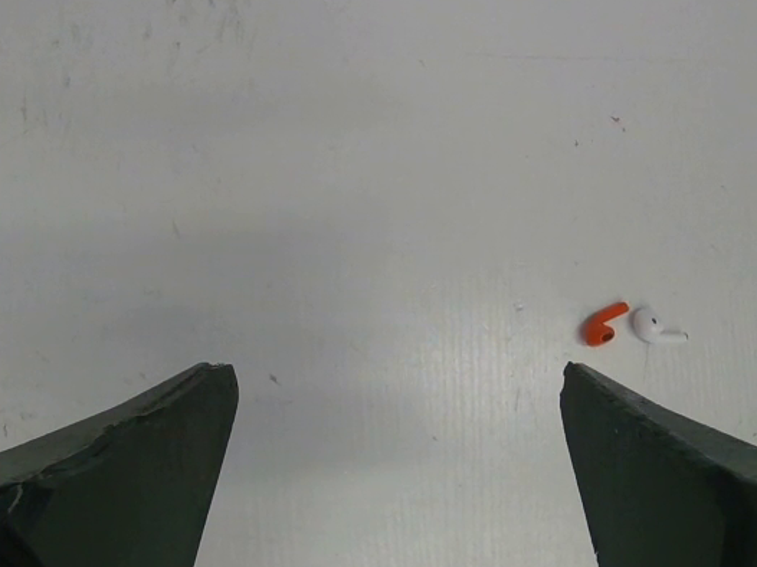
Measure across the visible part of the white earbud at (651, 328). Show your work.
True span ~ 2.8 cm
Opposite edges: (633, 316), (674, 343)
Span in pixels = sqrt((674 - 633)**2 + (343 - 316)**2) = 49 px
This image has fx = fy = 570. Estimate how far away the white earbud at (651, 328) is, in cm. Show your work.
Distance = focal length * true span / span in pixels = 570 * 2.8 / 49 = 32.6 cm
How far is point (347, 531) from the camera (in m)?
0.290
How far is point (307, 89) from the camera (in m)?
0.300
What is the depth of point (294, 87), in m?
0.299
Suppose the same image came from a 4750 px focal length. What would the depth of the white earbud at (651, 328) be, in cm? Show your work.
Distance = focal length * true span / span in pixels = 4750 * 2.8 / 49 = 271.4 cm
